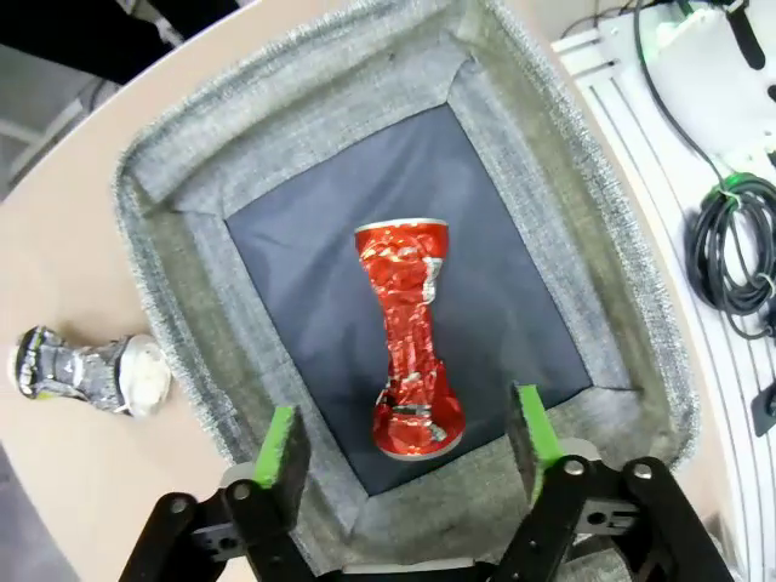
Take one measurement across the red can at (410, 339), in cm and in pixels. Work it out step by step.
Actual span ~ 12.0 cm
Opposite edges: (400, 221), (421, 458)
Span in the image = sqrt((421 - 400)**2 + (458 - 221)**2) = 238 px
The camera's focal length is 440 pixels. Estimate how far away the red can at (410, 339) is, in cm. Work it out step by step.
Depth = focal length * actual span / span in the image = 440 * 12.0 / 238 = 22.2 cm
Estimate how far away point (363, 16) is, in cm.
18.9
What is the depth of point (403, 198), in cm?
26.2
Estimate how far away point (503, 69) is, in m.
0.221
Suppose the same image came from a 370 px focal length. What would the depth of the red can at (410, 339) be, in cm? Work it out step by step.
Depth = focal length * actual span / span in the image = 370 * 12.0 / 238 = 18.7 cm
